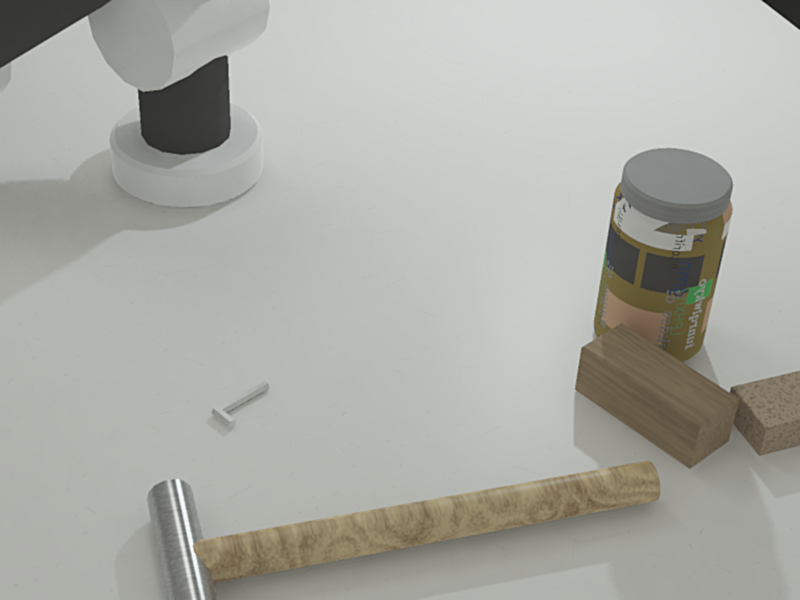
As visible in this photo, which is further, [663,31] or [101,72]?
[663,31]

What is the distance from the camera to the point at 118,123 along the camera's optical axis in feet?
3.627

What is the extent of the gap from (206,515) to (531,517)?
0.190 m

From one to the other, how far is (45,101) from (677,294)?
584 millimetres

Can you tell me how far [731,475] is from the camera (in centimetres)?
87.2

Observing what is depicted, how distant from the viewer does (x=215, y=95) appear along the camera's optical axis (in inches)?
41.56

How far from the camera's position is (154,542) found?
0.810 meters

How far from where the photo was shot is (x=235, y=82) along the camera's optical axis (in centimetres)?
123.5

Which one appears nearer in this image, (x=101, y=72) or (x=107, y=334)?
(x=107, y=334)

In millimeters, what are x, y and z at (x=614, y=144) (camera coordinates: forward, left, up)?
(1179, -180, 130)

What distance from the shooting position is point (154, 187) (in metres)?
1.065

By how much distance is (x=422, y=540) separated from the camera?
803 millimetres

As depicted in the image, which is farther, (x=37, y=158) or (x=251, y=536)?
(x=37, y=158)

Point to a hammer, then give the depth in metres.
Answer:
(373, 528), 0.793 metres

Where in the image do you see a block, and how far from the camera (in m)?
(656, 395), 0.871 m

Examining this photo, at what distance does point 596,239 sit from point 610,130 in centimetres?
16.5

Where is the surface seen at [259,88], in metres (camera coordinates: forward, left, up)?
(1.229, 0.123, 0.185)

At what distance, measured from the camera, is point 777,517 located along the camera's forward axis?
2.774 feet

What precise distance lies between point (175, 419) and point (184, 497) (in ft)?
0.316
